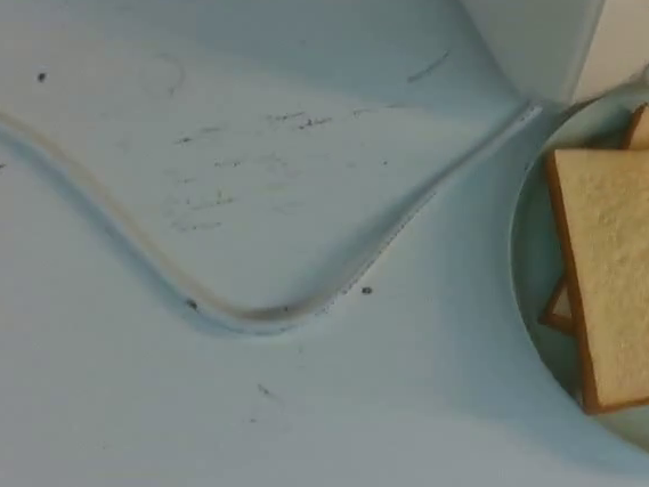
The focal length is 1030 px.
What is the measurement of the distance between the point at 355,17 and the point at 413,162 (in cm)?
8.1

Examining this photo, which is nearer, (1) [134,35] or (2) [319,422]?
(2) [319,422]

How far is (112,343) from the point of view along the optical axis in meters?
0.447

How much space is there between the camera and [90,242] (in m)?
0.463

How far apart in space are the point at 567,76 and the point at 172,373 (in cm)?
20.5

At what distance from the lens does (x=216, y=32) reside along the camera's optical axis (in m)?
0.498

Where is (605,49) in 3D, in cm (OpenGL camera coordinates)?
(11.1, 7.7, -39.7)

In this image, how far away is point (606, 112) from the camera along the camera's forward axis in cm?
45.9

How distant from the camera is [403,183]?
470 millimetres

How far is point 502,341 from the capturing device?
443mm

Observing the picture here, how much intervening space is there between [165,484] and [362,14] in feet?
0.774

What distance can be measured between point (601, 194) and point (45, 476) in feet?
0.834

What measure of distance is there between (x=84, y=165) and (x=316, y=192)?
4.07 inches

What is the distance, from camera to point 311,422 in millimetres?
433

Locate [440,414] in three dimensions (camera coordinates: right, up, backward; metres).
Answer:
(0.049, -0.072, -0.433)

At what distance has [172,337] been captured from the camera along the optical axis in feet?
1.467

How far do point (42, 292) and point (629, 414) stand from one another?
0.253m

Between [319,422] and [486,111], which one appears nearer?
[319,422]

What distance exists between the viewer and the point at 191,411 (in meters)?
0.436

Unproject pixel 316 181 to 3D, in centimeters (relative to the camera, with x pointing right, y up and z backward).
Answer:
(-0.4, 2.8, -47.1)
